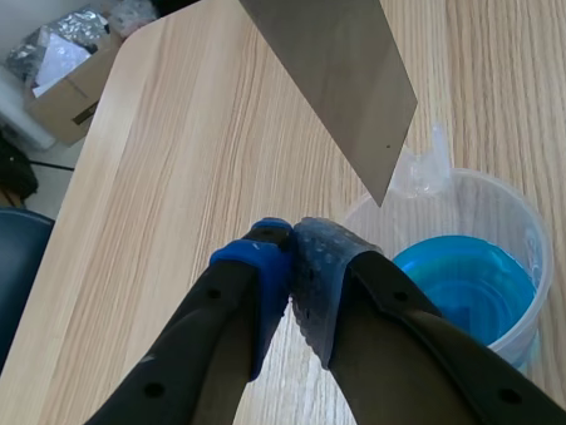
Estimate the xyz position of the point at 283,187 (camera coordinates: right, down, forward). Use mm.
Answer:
(-1, -19, 387)

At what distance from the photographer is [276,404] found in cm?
29.5

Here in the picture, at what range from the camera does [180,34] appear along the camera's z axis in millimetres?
590

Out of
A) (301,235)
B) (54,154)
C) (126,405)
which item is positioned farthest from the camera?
(54,154)

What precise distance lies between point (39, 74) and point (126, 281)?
1841 millimetres

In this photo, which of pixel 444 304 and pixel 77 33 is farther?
pixel 77 33

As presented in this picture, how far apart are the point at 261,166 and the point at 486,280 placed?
0.688 ft

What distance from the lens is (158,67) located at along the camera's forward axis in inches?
22.59

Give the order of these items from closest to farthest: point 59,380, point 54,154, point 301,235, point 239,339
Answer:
point 239,339, point 301,235, point 59,380, point 54,154

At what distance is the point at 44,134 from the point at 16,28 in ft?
1.440

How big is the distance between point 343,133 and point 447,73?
0.702 feet

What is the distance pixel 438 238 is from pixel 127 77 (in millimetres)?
463

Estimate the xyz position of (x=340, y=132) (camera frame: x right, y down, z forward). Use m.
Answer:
(0.022, -0.031, 0.195)

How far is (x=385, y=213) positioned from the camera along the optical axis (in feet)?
0.824

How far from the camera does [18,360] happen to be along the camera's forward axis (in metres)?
0.422

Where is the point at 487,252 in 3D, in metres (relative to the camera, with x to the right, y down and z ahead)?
(0.100, 0.020, 0.248)

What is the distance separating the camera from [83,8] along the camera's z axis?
2010 millimetres

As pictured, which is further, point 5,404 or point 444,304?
point 5,404

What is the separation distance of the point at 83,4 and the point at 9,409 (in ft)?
6.716

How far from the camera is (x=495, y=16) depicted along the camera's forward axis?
0.382 m

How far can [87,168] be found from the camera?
0.533 m

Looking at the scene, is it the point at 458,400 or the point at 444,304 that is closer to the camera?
the point at 458,400

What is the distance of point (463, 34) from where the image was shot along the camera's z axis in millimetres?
387
